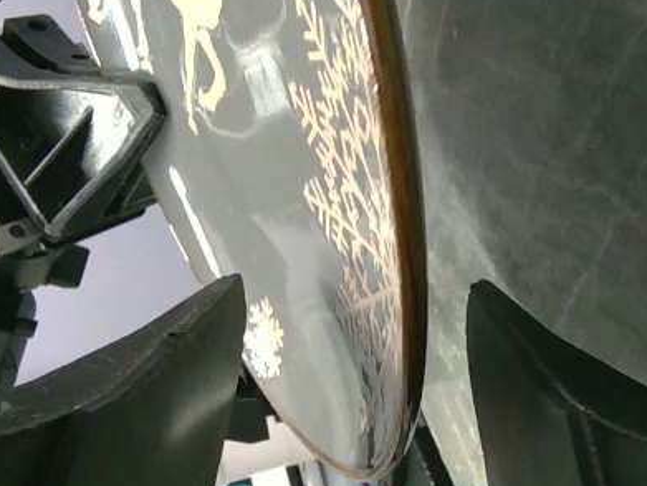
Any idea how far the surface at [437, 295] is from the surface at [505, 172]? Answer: 3.8 inches.
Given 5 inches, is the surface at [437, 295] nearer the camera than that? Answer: No.
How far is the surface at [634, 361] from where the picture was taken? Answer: 5.5 inches.
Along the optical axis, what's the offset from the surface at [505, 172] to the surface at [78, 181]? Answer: 3.3 inches.
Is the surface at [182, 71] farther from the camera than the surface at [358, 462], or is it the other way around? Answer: The surface at [182, 71].
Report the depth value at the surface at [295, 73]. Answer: 4.7 inches.
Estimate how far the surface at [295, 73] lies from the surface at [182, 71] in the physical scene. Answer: 3.4 inches.
